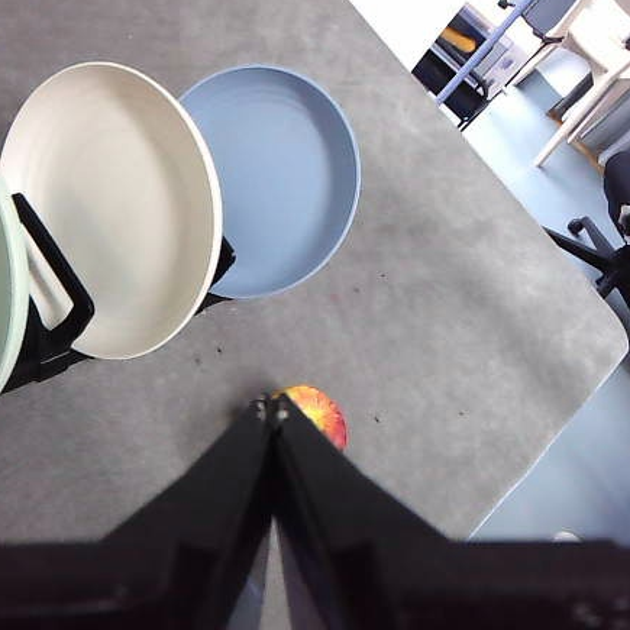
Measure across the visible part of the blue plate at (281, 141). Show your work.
Physical size ≈ 18.8 cm
Opposite edges: (260, 65), (295, 284)
Size in the image = √((295 - 260)² + (284 - 65)²) = 222 px
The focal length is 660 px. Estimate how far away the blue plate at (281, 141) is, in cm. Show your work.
Distance from the camera = focal length · physical size / size in the image = 660 · 18.8 / 222 = 55.9 cm
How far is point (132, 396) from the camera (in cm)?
50.7
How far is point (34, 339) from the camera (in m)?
0.470
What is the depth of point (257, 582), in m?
0.114
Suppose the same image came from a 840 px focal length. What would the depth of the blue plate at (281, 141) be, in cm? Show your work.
Distance from the camera = focal length · physical size / size in the image = 840 · 18.8 / 222 = 71.1 cm
